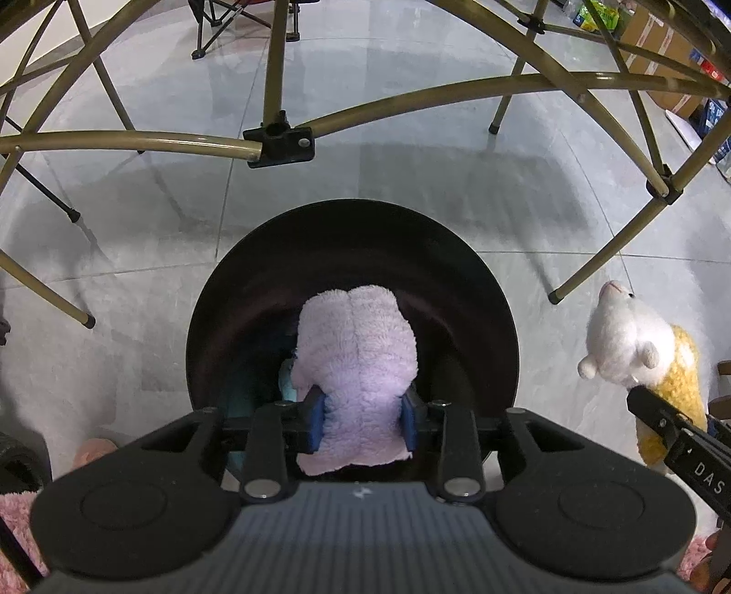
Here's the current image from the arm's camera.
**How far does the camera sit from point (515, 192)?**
Depth: 61.8 cm.

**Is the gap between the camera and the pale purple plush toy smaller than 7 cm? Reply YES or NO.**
NO

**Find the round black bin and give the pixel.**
(347, 238)

